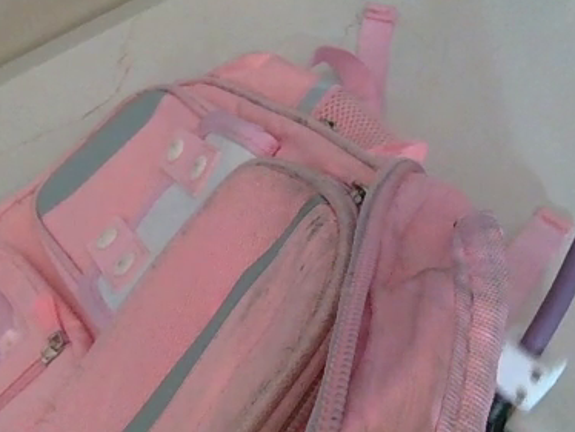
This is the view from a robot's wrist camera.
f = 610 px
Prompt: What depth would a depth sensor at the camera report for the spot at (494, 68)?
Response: Approximately 48.1 centimeters.

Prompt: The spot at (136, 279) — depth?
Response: The camera is 35.0 centimeters from the spot at (136, 279).

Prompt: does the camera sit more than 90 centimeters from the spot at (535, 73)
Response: no

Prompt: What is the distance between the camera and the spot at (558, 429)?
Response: Around 18.7 centimeters.

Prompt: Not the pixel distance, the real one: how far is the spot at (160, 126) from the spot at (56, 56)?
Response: That's roughly 17.9 centimeters.

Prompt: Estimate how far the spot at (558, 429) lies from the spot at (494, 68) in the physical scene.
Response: I'd say 35.4 centimeters.

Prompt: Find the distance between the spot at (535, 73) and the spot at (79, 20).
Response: ~37.9 centimeters

